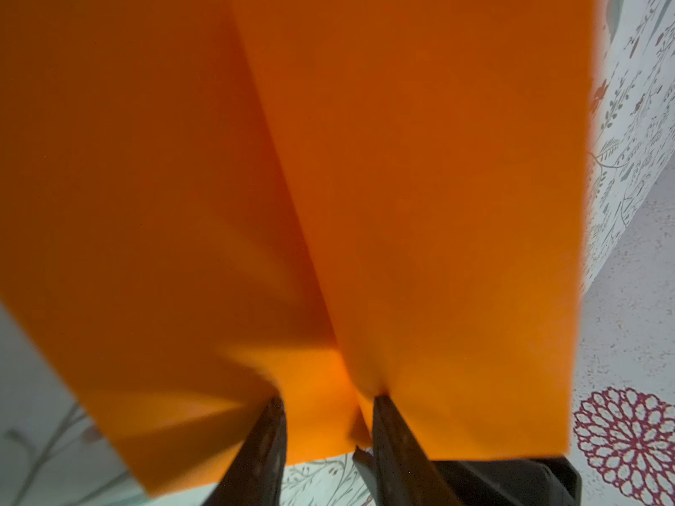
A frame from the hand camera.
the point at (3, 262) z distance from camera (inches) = 1.6
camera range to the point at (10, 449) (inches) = 2.0
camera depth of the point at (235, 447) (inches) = 3.5
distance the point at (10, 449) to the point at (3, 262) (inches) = 1.4
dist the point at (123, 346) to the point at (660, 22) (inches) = 12.3
